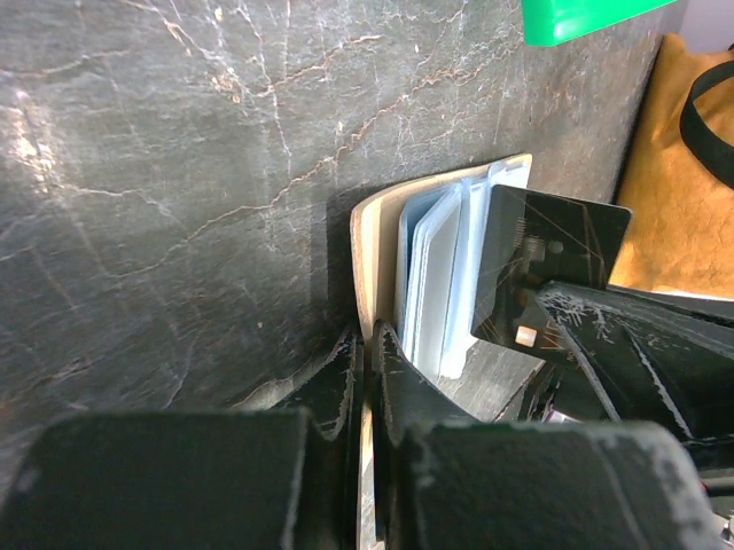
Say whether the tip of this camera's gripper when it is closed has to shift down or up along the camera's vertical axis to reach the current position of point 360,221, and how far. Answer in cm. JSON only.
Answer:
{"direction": "up", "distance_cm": 3.4}

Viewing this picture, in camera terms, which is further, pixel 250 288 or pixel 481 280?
pixel 481 280

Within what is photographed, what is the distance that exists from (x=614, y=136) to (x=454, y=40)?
0.35 m

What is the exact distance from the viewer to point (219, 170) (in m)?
0.09

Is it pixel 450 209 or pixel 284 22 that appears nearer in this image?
pixel 284 22

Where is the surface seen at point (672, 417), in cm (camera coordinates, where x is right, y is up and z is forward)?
(12.1, -5.7, 18.0)

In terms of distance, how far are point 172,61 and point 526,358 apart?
1.284 ft

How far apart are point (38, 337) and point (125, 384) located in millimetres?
20

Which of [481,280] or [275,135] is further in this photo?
[481,280]

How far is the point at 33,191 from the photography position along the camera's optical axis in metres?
0.07

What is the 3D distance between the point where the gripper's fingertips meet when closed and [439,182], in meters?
0.06

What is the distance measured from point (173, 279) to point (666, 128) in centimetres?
53.9

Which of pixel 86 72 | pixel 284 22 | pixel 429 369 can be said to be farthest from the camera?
pixel 429 369

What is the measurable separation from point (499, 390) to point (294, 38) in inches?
12.72

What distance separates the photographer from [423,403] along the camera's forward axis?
0.272ft

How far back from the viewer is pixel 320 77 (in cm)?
10.7

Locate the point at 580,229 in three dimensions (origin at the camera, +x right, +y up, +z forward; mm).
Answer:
(86, 19, 186)

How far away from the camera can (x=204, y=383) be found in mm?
106

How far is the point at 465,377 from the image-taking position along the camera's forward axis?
0.27 metres

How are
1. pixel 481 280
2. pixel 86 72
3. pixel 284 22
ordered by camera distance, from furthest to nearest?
pixel 481 280 → pixel 284 22 → pixel 86 72

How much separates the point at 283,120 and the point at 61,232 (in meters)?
0.05

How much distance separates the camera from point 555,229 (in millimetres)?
191

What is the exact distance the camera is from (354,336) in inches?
5.14

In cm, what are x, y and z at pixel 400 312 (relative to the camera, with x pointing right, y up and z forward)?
(0.8, -1.1, 14.2)

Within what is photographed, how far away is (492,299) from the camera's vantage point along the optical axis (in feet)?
0.72

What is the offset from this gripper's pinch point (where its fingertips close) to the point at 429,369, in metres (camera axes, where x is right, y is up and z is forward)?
(0.024, -0.018, 0.030)

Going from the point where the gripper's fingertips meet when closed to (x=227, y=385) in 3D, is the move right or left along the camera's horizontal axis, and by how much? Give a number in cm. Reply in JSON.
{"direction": "left", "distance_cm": 3.5}
